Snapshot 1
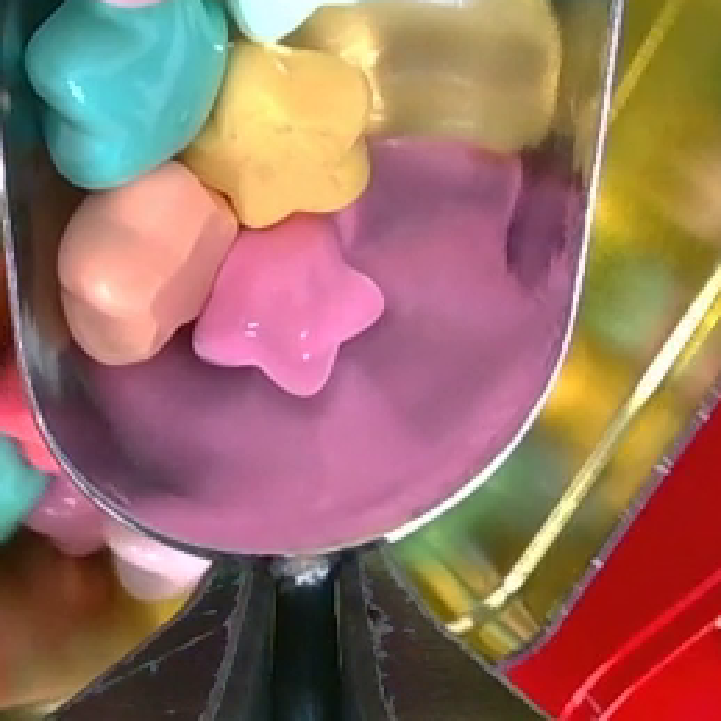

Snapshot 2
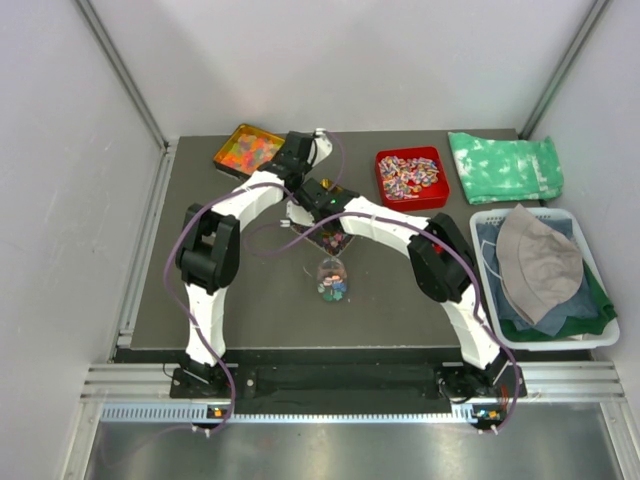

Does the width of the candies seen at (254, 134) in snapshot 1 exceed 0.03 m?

No.

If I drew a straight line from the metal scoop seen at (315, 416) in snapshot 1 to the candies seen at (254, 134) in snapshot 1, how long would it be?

0.032 m.

